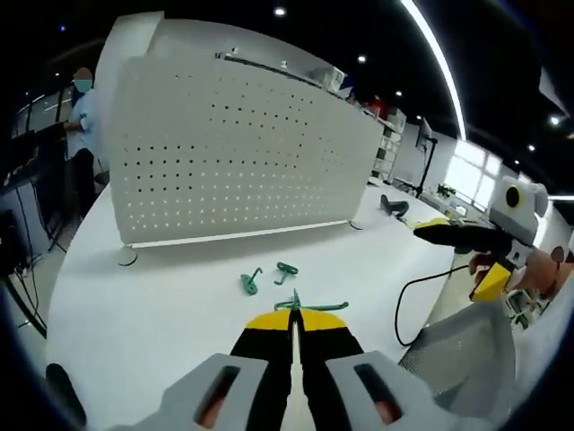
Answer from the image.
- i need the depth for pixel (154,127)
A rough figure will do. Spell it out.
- twenty-three centimetres
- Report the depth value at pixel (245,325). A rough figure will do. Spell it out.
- twenty-five centimetres
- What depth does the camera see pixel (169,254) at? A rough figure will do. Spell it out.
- thirty-three centimetres
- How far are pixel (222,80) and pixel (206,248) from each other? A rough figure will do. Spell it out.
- thirty-four centimetres
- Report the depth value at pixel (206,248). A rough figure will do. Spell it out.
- thirty-eight centimetres
